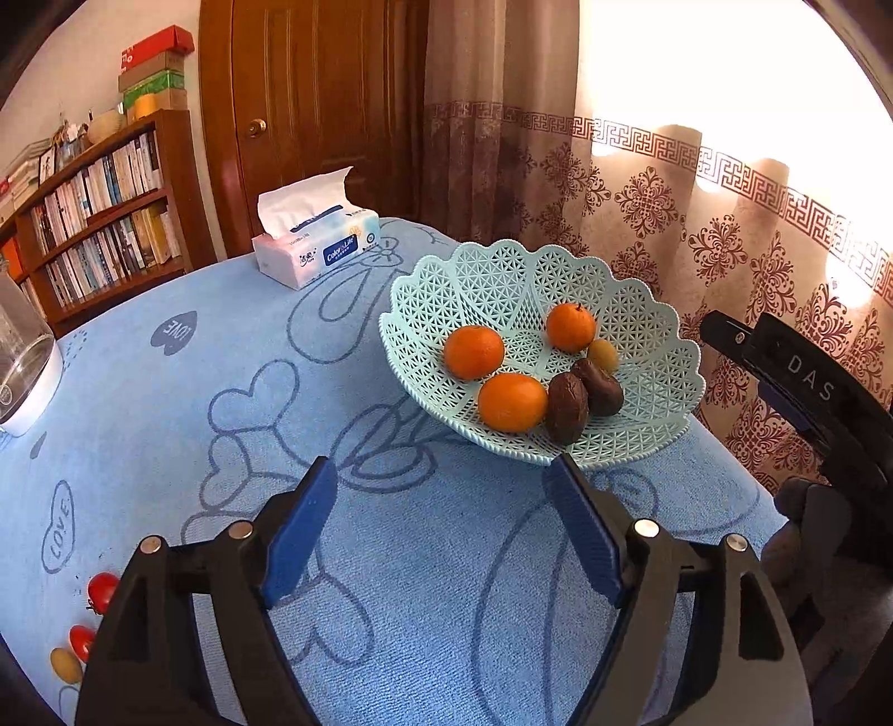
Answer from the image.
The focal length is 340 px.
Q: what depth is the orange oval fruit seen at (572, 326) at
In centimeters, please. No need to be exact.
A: 25
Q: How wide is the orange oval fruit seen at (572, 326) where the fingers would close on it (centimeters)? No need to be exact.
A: 4
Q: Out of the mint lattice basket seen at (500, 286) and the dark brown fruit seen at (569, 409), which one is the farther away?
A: mint lattice basket
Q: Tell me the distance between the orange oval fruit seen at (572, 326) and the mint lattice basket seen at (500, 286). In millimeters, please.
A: 76
